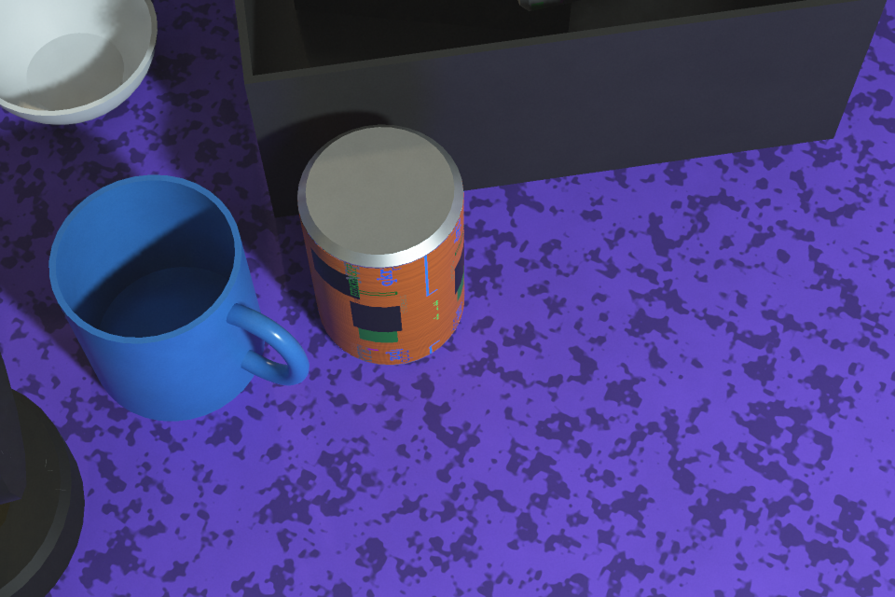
Find the distance between the can seen at (385, 242) and the bowl seen at (73, 56).
Options: 15.0 cm | 27.5 cm
27.5 cm
Estimate the camera's range to the can seen at (385, 242).
Options: 39.1 cm | 66.3 cm
66.3 cm
what is distance of the mug seen at (158, 285) to the camera
Options: 77.5 cm | 141.6 cm | 42.4 cm
77.5 cm
What distance separates the bowl seen at (73, 56) from the camera?
Options: 39.3 cm | 84.1 cm
84.1 cm
The mug seen at (158, 285) is how far from the surface at (611, 4)?
Options: 20.7 cm | 29.6 cm
29.6 cm
